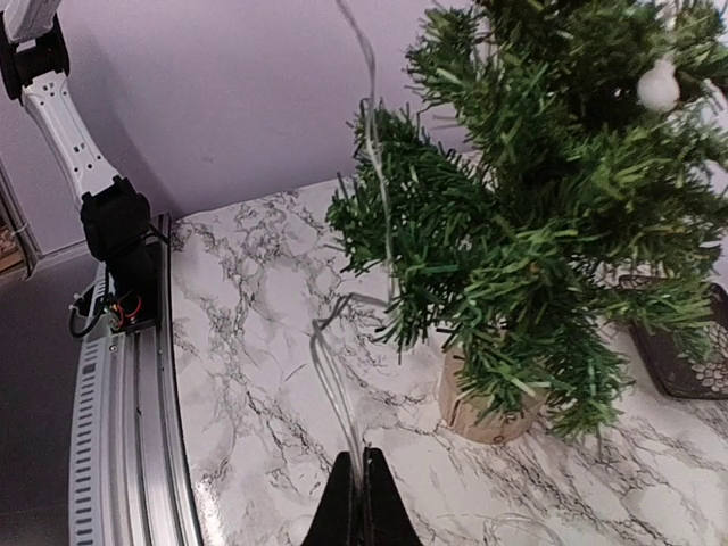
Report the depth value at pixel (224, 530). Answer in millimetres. about 244 millimetres
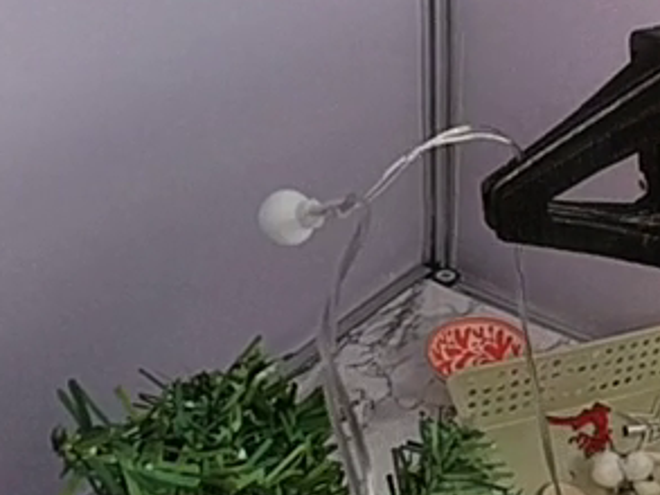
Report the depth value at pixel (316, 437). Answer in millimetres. about 187 millimetres
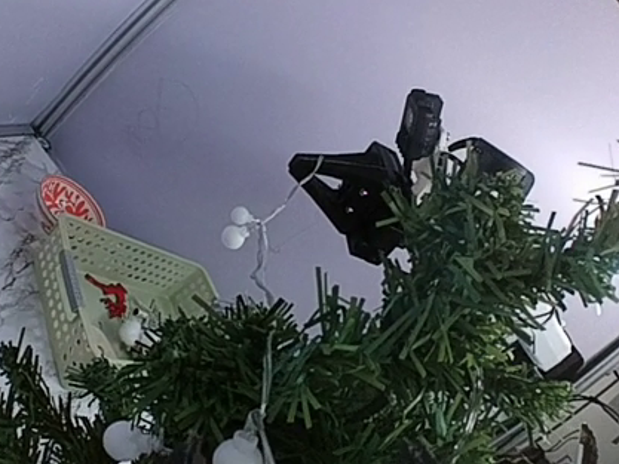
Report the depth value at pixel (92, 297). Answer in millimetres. about 638 millimetres
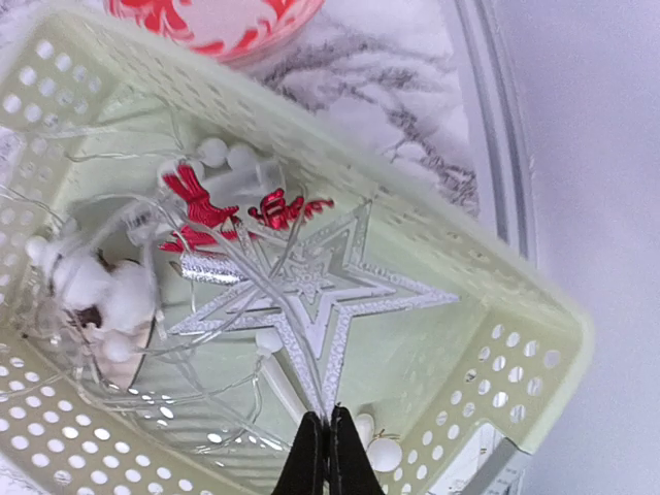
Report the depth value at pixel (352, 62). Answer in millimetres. about 193 millimetres
